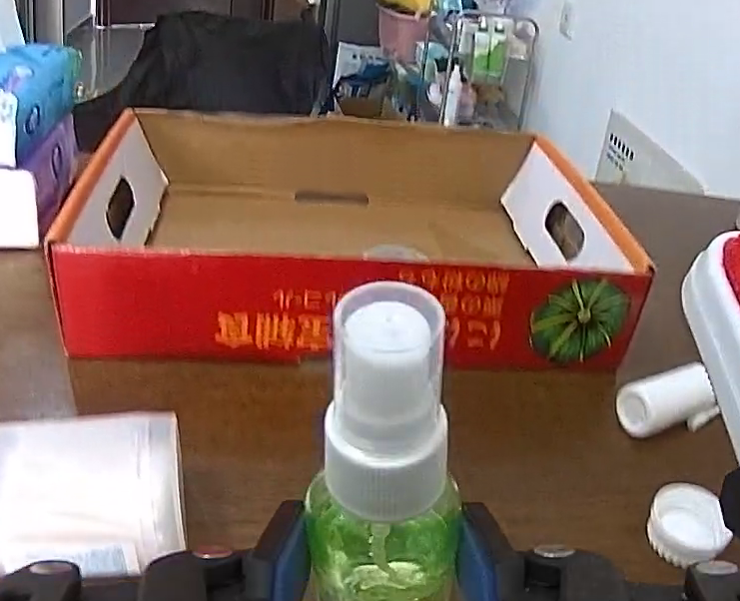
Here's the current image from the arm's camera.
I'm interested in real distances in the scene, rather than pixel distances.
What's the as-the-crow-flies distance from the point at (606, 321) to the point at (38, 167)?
About 386 millimeters.

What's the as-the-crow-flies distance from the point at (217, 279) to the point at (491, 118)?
About 1877 millimeters.

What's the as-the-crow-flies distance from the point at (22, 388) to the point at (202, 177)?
About 260 millimeters.

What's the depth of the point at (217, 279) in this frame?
Close to 373 millimeters.

